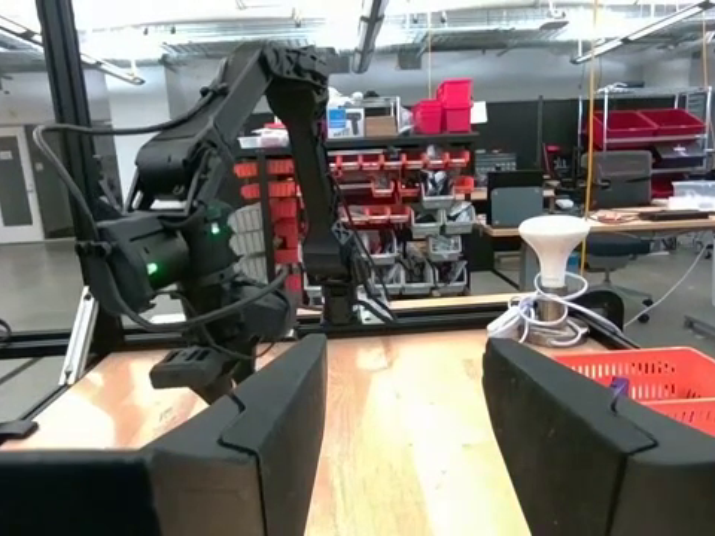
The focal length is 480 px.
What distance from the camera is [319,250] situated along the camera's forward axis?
707 millimetres

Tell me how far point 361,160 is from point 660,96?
14.462 ft

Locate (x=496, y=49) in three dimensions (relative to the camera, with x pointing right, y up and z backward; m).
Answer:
(1.442, 2.257, -4.931)

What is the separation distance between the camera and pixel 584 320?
2.187ft

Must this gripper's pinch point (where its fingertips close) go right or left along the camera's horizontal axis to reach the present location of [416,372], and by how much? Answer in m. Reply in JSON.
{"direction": "right", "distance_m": 0.064}

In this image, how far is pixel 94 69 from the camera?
4905mm

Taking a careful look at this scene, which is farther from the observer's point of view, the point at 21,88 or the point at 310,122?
the point at 21,88

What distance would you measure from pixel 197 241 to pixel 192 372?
116 mm

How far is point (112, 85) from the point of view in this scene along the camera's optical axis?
5.056m

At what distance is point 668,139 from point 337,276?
4663 millimetres

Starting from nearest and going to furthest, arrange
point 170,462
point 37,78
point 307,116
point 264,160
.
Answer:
1. point 170,462
2. point 307,116
3. point 264,160
4. point 37,78

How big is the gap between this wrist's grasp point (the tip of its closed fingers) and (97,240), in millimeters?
349

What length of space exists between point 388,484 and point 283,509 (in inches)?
14.10

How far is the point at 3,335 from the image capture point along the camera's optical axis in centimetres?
74.3

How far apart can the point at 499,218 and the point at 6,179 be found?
16.956 feet

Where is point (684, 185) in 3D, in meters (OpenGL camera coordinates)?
(1.854, 0.468, -2.692)

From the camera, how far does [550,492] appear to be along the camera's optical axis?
75mm

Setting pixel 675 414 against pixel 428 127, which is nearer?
pixel 675 414

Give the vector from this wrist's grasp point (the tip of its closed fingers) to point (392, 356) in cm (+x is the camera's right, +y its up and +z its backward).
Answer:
(3.8, -10.2, -54.4)

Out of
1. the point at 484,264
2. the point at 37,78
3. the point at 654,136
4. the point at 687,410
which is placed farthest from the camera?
the point at 37,78

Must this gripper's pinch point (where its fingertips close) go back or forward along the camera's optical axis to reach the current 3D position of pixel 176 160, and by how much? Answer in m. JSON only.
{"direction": "forward", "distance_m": 0.303}

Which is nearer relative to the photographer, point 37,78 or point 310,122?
point 310,122

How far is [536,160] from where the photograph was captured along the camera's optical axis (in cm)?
492.0

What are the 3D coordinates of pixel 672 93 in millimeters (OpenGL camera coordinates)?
(3287, 1824, -4950)

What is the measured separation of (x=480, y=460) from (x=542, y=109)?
199.90 inches

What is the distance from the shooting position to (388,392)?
0.554 metres

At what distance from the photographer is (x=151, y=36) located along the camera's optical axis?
463.9cm
